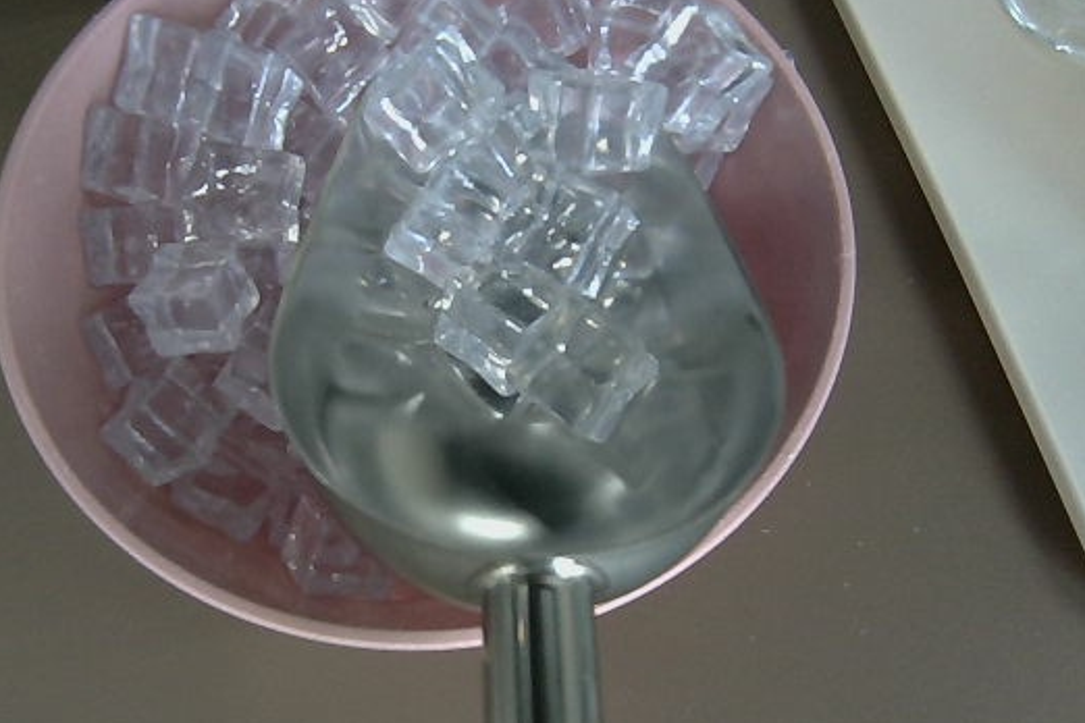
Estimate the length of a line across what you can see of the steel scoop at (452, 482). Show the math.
Physical span ≈ 5.9 cm
Edge pixels: (287, 425), (678, 560)
Span in the image = √((678 - 287)² + (560 - 425)²) = 414 px
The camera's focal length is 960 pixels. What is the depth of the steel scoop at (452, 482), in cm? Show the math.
Depth = focal length · physical span / span in the image = 960 · 5.9 / 414 = 13.7 cm
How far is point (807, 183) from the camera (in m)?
0.234
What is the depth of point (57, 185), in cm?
23.8
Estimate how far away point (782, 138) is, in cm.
23.9
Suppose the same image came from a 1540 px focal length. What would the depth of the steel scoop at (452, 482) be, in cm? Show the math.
Depth = focal length · physical span / span in the image = 1540 · 5.9 / 414 = 21.9 cm
